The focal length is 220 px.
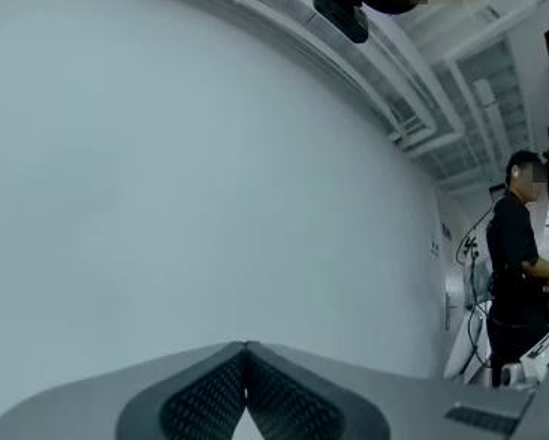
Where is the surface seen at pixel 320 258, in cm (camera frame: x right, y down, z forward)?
(18.1, 14.6, 86.7)

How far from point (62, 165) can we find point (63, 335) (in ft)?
1.40

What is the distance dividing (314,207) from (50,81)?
104.6 centimetres

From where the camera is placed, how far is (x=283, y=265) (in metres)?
0.75

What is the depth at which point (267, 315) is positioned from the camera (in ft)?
2.16

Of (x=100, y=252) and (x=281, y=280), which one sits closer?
(x=100, y=252)

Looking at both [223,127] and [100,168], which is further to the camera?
[223,127]

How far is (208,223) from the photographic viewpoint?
0.63 metres

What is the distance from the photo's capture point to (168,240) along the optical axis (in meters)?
0.55

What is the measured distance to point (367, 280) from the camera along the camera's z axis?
1.02 meters

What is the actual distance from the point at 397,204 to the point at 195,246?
1.36 meters

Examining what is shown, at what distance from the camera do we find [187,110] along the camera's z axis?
70.0cm

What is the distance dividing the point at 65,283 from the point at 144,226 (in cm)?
23.9

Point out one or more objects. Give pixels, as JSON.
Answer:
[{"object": "person", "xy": [518, 253]}]

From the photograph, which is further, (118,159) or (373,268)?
(373,268)

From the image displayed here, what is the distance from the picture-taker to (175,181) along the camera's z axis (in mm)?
605

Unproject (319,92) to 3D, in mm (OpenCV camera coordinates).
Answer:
(281, -761, 1267)

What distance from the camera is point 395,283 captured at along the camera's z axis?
1184 mm
